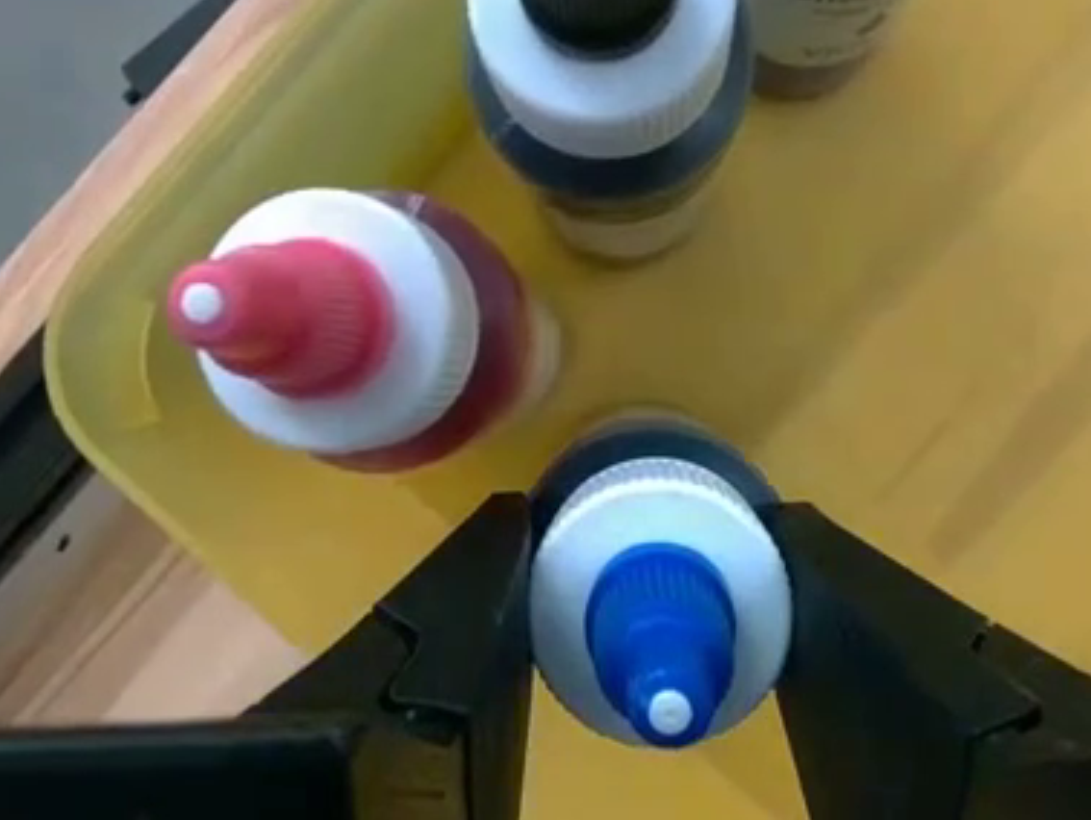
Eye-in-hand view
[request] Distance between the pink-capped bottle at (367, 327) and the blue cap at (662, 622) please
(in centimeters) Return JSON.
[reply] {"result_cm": 4}
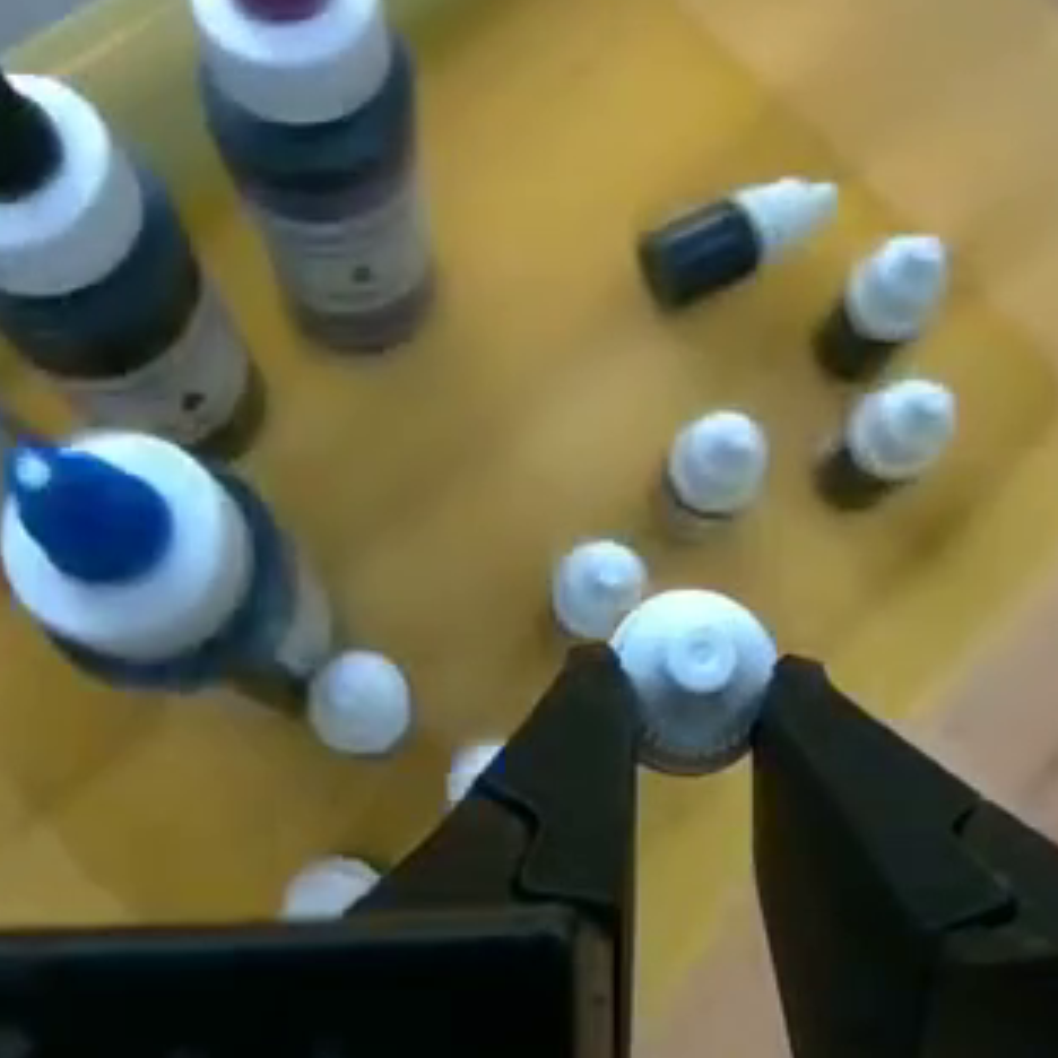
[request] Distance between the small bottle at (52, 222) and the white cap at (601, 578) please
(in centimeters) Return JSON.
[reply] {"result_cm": 10}
